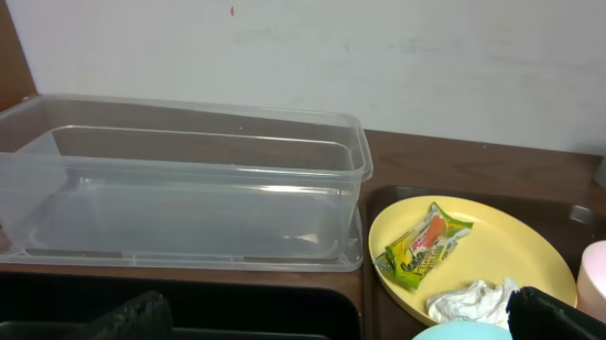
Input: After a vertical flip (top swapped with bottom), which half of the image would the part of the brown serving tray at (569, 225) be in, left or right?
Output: right
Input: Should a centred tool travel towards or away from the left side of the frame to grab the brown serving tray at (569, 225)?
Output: away from
